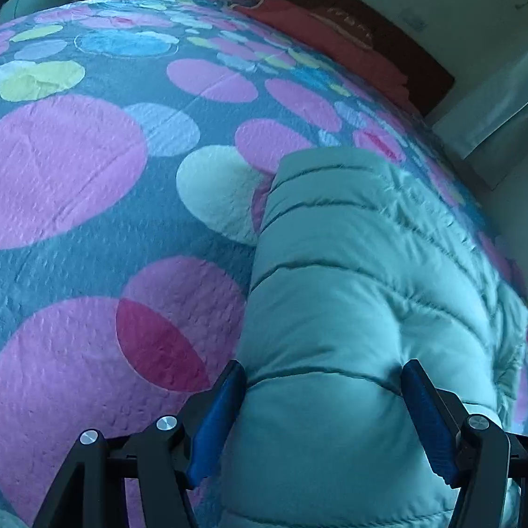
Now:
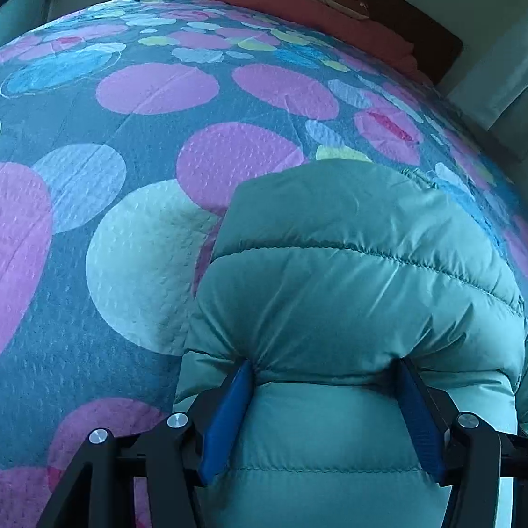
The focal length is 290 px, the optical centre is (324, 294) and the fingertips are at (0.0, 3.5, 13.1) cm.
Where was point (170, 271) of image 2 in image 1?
[235, 197]
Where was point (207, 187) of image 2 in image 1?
[256, 157]
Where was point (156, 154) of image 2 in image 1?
[220, 127]
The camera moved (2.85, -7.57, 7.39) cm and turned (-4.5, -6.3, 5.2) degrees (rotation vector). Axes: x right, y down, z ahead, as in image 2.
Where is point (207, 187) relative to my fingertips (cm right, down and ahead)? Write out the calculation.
Match in image 1: (256, 157)
Lens distortion: noticeable, but triangulation still works here
Corrected for the turn = (256, 157) rotated by (4.5, 6.3, -5.2) degrees = (274, 137)
Shift in x = 274 - 207 = 67 px
Pixels from centre = 274 - 324 = -50 px
Depth = (focal length * move right - pixels from centre * move ahead) / shift = (290 * 2.85 - (-50) * 7.39) / 67 = (826.5 - (-369.5)) / 67 = 1196 / 67 = 17.9 cm
Right of the camera ~ -8.1 cm
Down from the camera ~ -7.3 cm
Offset = (right, down, depth) - fingertips = (-8.1, -7.3, 17.9) - (0.0, 3.5, 13.1) = (-8.1, -10.8, 4.8) cm
Is that point where the fingertips would close? no
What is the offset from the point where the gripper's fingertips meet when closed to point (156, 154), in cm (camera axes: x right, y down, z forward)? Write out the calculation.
Match in image 1: (220, 127)
Lens distortion: too large to triangulate
Depth ~ 16.8 cm
Right of the camera ~ -12.3 cm
Down from the camera ~ -10.2 cm
Offset = (right, down, depth) - fingertips = (-12.3, -10.2, 16.8) - (0.0, 3.5, 13.1) = (-12.3, -13.7, 3.7) cm
Is that point where the fingertips would close? no
